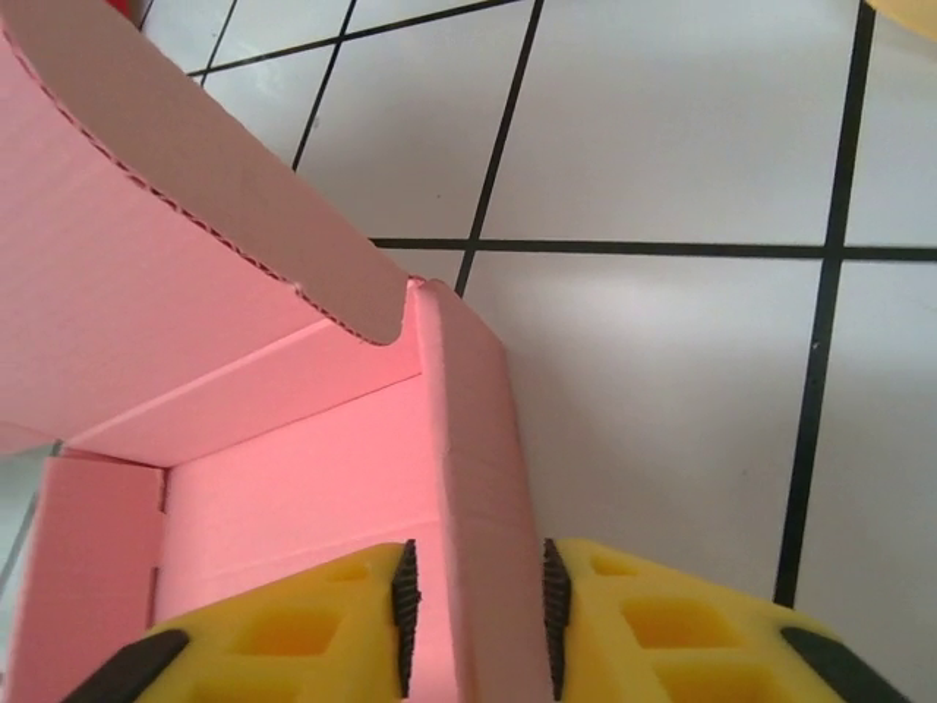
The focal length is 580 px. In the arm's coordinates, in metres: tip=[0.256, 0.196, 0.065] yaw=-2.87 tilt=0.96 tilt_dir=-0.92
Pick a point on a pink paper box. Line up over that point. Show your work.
Pink paper box: at (271, 406)
Going straight down, the gripper lands at: (592, 579)
Error right in the picture: about -0.087 m
Error up in the picture: about 0.052 m
Picture right, in the arm's axes = (cos(yaw), sin(yaw)) = (cos(-2.87), sin(-2.87)) = (-0.963, -0.268)
Picture up, in the arm's axes = (-sin(yaw), cos(yaw)) = (0.268, -0.963)
Move = error right * picture right + error up * picture up = -0.087 * (-0.963, -0.268) + 0.052 * (0.268, -0.963) = (0.098, -0.027) m
Goal = tip + move = (0.256, 0.196) + (0.098, -0.027) = (0.354, 0.169) m
Distance to move = sqrt(0.098^2 + (-0.027)^2) = 0.102 m
Lined up already (within 0.02 m)? 0.102 >= 0.02, so no
